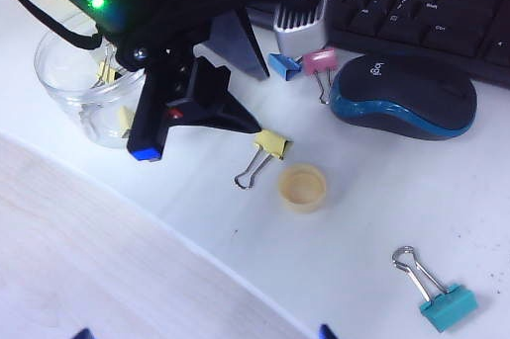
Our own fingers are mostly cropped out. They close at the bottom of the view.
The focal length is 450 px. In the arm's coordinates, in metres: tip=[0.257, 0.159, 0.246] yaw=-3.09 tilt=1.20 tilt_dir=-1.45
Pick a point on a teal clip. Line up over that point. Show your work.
Teal clip: at (455, 302)
Where the gripper would land: below the image
Error right in the image ≈ 0.088 m
Error up in the image ≈ 0.057 m
Image right, in the arm's axes = (cos(yaw), sin(yaw)) = (cos(-3.09), sin(-3.09)) = (-0.999, -0.052)
Image up, in the arm's axes = (-sin(yaw), cos(yaw)) = (0.052, -0.999)
Move = error right × image right + error up × image up = 0.088 × (-0.999, -0.052) + 0.057 × (0.052, -0.999) = (-0.085, -0.062) m
Target = tip + move = (0.257, 0.159) + (-0.085, -0.062) = (0.172, 0.097) m
Length of the move = √((-0.085)² + (-0.062)²) = 0.105 m
Lined up before moving (within 0.02 m)? 0.105 ≥ 0.02, so no
